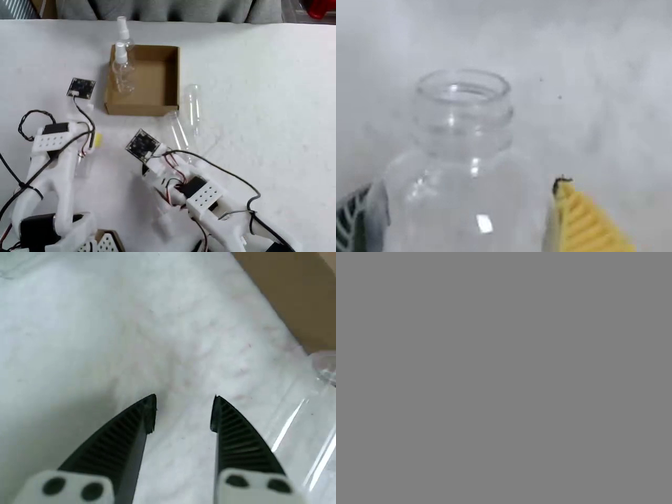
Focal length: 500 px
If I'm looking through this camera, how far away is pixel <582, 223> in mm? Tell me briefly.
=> 116 mm from the camera.
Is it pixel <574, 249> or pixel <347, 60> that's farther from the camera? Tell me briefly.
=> My answer is pixel <347, 60>.
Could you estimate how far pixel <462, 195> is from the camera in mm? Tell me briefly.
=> 137 mm.
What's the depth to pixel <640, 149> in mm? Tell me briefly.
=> Depth: 152 mm.
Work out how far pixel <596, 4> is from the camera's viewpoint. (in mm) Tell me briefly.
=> I'd say 147 mm.
